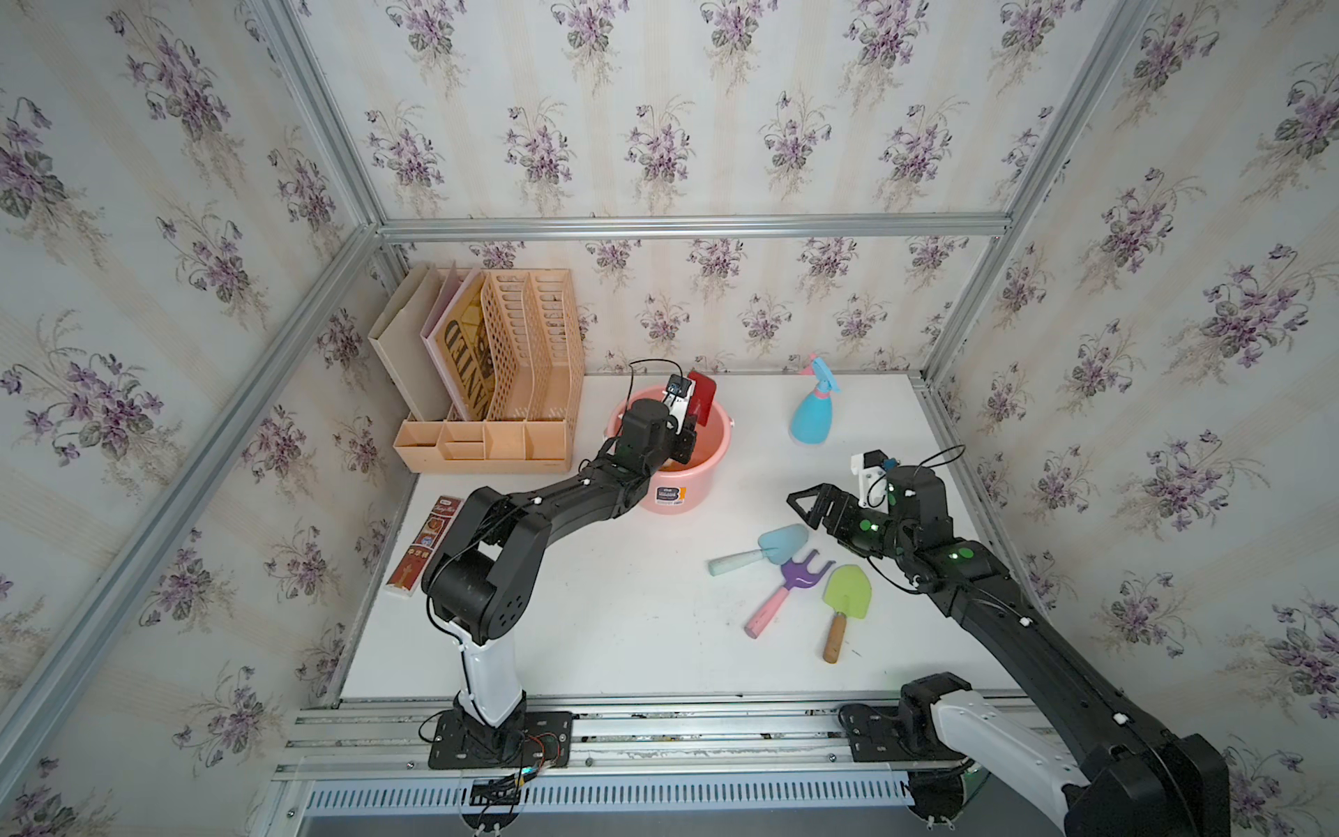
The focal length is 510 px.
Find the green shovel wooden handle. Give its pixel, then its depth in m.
(847, 589), 0.889 m
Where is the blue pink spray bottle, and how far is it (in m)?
(812, 425), 1.100 m
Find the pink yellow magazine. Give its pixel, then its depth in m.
(457, 334), 0.943 m
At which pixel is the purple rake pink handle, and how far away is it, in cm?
(793, 574), 91.0 cm
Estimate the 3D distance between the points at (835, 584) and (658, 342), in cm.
65.3
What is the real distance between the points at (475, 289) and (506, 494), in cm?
60.1
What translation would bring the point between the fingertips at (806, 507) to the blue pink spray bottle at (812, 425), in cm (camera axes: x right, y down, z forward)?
8.8, -13.0, 28.9
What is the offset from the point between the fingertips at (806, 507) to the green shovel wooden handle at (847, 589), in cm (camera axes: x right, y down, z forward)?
9.2, 15.5, 7.8
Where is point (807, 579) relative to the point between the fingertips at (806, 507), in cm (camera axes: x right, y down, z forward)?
2.2, 13.8, 7.9
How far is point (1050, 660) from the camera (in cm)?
47.1
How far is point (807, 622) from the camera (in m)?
0.857
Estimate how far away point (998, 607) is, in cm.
51.9
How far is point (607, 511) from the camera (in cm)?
66.5
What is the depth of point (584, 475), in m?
0.669
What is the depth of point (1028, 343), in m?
0.972
